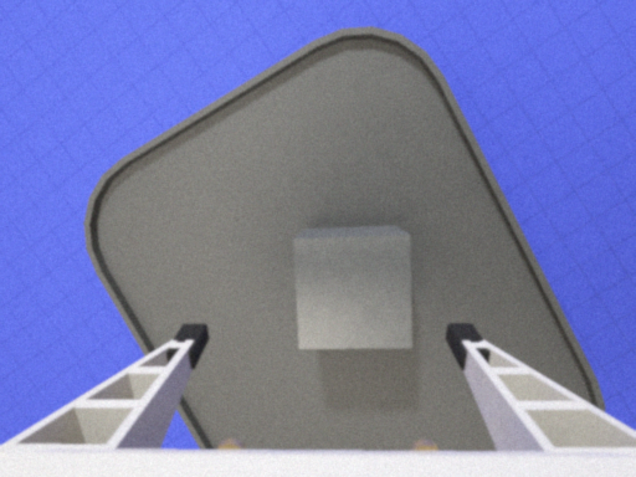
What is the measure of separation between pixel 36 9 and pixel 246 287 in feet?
0.726

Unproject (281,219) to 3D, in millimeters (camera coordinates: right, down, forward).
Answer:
(-23, -12, 231)

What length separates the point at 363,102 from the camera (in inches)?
8.63

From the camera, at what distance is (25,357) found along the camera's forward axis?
261mm

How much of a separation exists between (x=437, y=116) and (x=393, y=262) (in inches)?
3.98

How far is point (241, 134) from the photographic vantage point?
0.227 metres

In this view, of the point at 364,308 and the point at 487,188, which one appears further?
the point at 487,188

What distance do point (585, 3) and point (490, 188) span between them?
11.5 cm

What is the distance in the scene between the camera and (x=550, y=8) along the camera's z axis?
0.208 m

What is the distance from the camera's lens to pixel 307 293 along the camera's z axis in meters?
0.178

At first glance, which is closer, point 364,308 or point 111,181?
point 364,308

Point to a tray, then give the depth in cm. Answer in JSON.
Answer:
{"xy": [326, 168], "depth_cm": 22.6}

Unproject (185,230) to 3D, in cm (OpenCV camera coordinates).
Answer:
(-8.6, -0.5, 23.7)

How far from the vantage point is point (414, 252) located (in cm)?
22.7

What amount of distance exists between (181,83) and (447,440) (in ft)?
0.939

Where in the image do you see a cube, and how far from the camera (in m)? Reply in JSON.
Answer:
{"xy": [353, 287], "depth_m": 0.176}

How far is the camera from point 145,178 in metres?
0.235

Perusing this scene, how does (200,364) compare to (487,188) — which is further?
(200,364)

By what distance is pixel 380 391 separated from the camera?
0.785 feet
